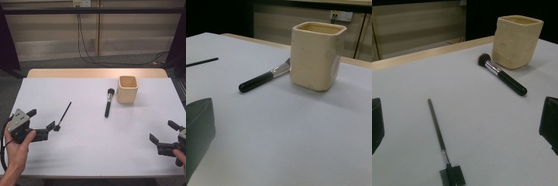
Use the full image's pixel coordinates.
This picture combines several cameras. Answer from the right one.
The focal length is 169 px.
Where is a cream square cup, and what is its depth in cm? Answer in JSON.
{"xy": [516, 35], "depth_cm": 36.3}
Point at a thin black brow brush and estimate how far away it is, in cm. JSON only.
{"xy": [442, 146], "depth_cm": 22.7}
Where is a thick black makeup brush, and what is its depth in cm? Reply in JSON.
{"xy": [502, 73], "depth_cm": 36.9}
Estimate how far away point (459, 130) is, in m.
0.253
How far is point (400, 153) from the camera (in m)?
0.219
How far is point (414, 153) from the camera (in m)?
0.218
